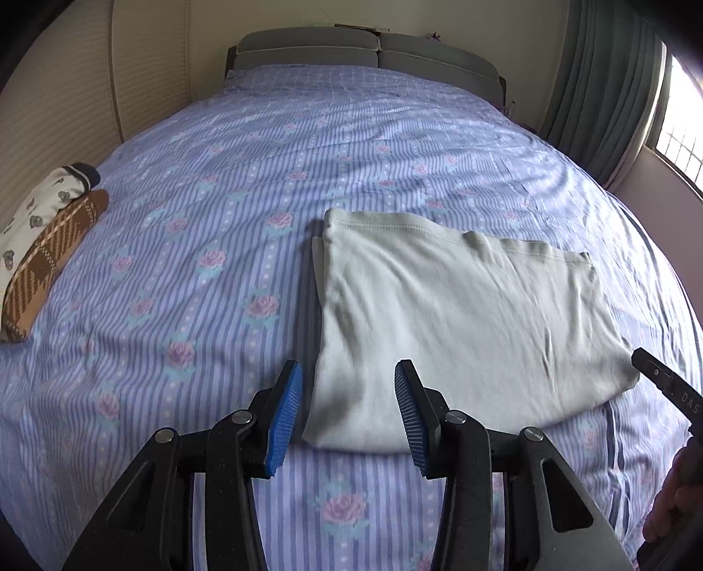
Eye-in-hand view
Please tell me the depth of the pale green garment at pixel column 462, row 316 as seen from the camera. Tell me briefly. It's roughly 18.2 cm from the lens.
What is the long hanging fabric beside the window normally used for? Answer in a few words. Blocking light and giving privacy
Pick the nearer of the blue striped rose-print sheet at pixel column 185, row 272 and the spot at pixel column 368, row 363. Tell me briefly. Looks like the spot at pixel column 368, row 363.
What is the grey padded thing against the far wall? It is the headboard of a bed.
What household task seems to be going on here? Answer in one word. Folding
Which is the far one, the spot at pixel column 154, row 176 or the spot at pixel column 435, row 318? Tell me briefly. The spot at pixel column 154, row 176, by depth.
